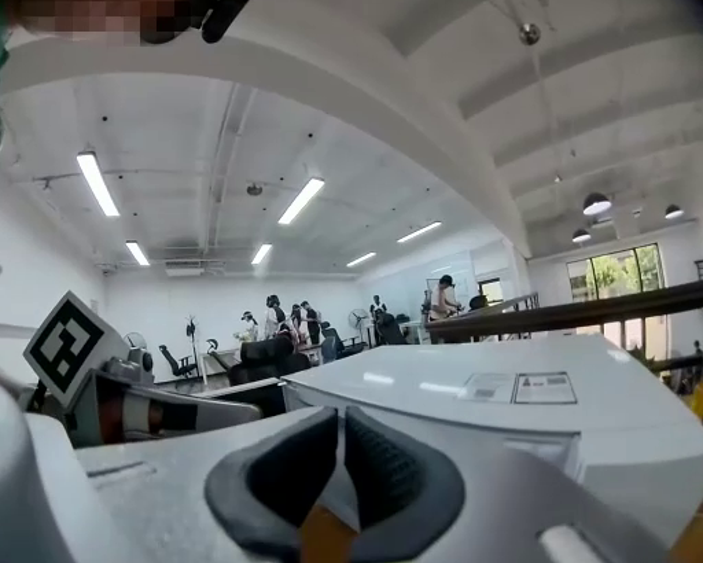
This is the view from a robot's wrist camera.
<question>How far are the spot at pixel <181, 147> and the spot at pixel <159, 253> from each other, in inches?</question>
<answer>116.2 in</answer>
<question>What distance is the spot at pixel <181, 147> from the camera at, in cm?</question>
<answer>186.0 cm</answer>
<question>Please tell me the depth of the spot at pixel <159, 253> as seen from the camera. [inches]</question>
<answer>140.6 in</answer>
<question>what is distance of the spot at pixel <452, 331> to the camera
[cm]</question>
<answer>85.8 cm</answer>
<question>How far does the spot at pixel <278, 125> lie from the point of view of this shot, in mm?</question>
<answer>2106 mm</answer>
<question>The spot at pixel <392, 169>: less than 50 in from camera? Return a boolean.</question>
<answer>false</answer>
